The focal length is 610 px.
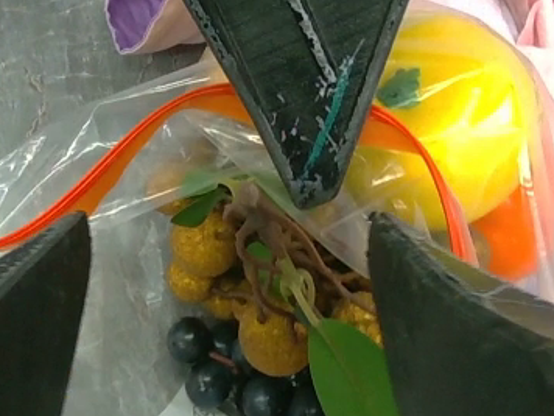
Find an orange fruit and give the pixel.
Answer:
[511, 231]

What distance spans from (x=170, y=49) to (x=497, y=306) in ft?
0.890

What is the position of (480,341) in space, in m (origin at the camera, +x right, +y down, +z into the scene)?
(0.028, 0.018, 0.087)

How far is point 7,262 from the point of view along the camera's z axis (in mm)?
108

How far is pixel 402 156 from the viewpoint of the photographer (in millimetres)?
169

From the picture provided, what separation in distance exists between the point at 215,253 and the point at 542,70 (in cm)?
25.9

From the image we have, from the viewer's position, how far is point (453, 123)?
7.63 inches

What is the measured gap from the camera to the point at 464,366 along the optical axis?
0.307 feet

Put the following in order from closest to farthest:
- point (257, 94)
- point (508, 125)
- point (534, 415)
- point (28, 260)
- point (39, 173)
1. point (534, 415)
2. point (28, 260)
3. point (257, 94)
4. point (508, 125)
5. point (39, 173)

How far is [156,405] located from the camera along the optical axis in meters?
0.259

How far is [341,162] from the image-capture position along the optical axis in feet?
0.526

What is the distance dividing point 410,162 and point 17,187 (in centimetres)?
19.0

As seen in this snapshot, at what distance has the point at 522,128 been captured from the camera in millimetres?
201

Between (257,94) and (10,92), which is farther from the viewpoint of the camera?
(10,92)

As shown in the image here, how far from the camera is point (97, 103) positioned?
20.5 centimetres

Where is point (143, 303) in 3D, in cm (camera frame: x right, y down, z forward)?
(-6.0, 4.2, 27.3)

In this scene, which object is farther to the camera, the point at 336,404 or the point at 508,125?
the point at 508,125

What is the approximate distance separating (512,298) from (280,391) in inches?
6.18
